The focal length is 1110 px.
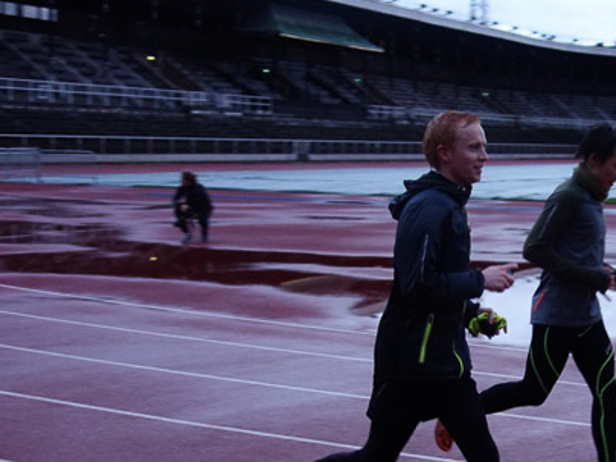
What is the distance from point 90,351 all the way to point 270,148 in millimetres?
46517

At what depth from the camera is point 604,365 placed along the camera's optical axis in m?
5.64

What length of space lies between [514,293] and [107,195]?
2007 cm

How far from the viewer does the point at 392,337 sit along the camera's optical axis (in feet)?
14.3

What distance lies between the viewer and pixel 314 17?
70.7 metres

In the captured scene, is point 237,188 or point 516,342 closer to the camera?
point 516,342

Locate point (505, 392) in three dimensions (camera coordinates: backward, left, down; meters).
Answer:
(-5.99, -1.07, 0.88)

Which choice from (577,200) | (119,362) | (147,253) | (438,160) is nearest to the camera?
(438,160)

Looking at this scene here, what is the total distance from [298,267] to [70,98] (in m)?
36.8

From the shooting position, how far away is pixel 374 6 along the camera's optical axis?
2792 inches

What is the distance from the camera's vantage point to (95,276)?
15734 millimetres

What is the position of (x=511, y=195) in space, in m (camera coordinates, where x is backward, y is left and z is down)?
(-33.10, -6.09, -1.08)

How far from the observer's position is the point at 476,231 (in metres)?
22.3

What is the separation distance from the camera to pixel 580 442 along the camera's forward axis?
7184 millimetres

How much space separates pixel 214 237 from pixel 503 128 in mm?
58709

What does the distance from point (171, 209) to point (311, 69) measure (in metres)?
47.6

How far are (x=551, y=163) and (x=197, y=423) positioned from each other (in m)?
60.0

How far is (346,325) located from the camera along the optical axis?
11790 millimetres

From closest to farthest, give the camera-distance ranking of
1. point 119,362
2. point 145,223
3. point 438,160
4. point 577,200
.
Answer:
point 438,160
point 577,200
point 119,362
point 145,223

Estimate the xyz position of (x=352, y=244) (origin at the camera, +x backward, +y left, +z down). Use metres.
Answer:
(-19.71, -0.80, 0.24)

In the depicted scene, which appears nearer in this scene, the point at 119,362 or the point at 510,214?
the point at 119,362

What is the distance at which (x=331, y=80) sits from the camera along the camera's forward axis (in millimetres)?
73930

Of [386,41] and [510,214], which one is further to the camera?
[386,41]
